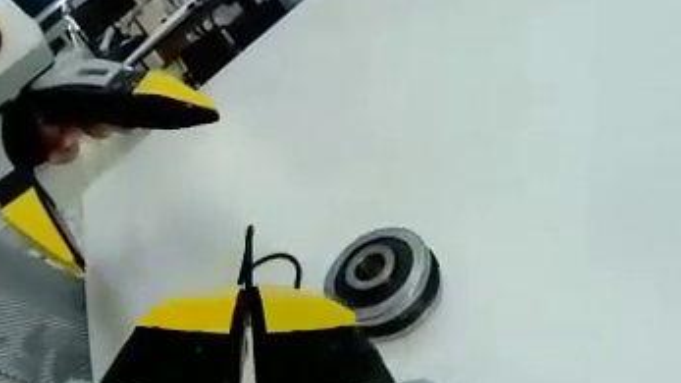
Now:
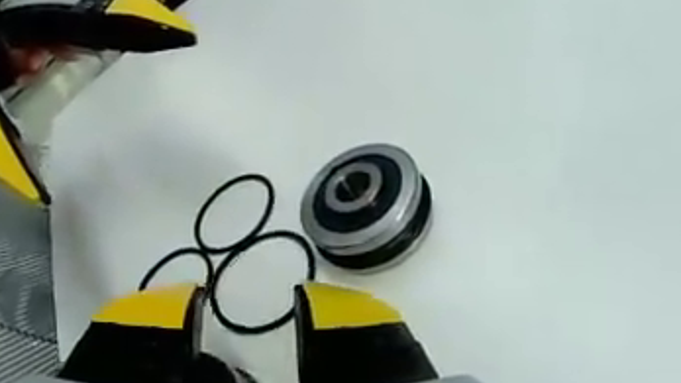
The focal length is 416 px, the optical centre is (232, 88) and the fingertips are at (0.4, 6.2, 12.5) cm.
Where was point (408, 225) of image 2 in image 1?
[419, 298]
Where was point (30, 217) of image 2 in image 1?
[65, 287]
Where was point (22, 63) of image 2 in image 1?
[56, 140]
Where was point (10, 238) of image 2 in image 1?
[44, 305]
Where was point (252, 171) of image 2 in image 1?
[280, 250]
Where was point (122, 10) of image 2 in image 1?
[149, 91]
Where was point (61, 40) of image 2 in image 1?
[93, 118]
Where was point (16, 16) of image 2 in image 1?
[49, 96]
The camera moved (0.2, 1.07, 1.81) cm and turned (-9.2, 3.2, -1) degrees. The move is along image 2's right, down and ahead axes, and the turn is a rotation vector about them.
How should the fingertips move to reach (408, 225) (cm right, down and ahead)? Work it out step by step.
In image 1: (419, 298)
Lens distortion: too large to triangulate
Depth by eye ~ 11.1 cm
Right of the camera ~ 5.3 cm
Down from the camera ~ 4.1 cm
From the fingertips = (right, down, depth) - fingertips = (5.3, 4.1, 11.1) - (0.4, 6.2, 12.5) = (4.9, -2.1, -1.4) cm
Would closing now pinch that exact spot? no
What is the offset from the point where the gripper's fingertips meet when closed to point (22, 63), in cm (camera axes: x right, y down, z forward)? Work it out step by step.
In image 1: (56, 140)
Lens distortion: too large to triangulate
Depth by eye ~ 25.2 cm
Right of the camera ~ -14.0 cm
Down from the camera ~ -1.7 cm
From the fingertips = (right, down, depth) - fingertips = (-14.0, -1.7, 25.2) - (0.4, 6.2, 12.5) = (-14.4, -7.9, 12.7) cm
Would closing now pinch that exact spot? no
